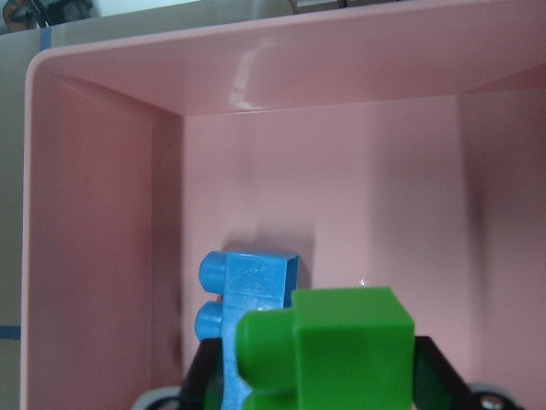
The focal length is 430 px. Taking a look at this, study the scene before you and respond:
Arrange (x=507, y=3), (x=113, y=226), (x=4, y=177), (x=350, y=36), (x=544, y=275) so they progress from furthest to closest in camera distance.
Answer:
(x=4, y=177), (x=113, y=226), (x=544, y=275), (x=350, y=36), (x=507, y=3)

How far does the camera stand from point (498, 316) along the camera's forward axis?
0.25 metres

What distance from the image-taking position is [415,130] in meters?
0.26

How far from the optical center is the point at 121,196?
0.917 feet

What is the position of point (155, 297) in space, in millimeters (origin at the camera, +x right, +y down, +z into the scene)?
(-83, 65, 305)

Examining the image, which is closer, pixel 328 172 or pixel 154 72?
pixel 154 72

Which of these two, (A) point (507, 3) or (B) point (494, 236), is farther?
(B) point (494, 236)

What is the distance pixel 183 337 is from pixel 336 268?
117 mm

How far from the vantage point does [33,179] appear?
0.22 meters

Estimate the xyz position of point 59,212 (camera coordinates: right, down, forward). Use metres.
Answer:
(-0.114, 0.004, 0.230)

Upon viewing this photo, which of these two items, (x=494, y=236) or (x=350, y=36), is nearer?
(x=350, y=36)

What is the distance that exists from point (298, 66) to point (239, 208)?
0.356 ft

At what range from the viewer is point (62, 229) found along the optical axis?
0.765 ft

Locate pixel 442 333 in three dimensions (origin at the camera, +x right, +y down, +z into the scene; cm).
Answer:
(10.2, 7.7, 25.4)

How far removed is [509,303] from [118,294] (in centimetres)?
23.8

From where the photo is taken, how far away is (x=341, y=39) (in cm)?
19.0

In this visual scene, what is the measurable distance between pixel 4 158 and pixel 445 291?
34.6 cm

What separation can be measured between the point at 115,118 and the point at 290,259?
14.2cm

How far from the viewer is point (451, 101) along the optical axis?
258mm

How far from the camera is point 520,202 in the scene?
246 millimetres

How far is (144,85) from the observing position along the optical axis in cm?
24.8

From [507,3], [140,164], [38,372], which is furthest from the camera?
[140,164]

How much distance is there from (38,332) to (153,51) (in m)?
0.15
